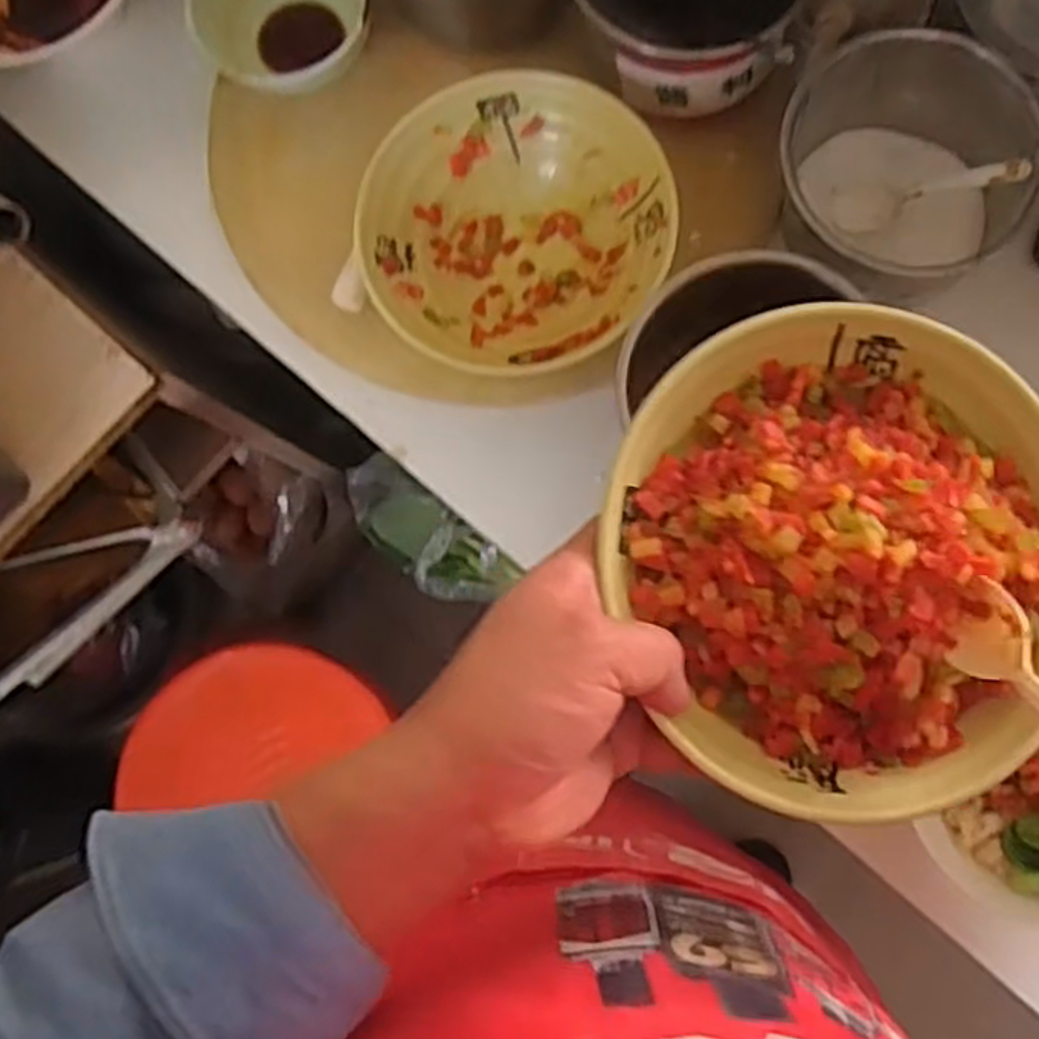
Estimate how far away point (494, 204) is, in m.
0.589
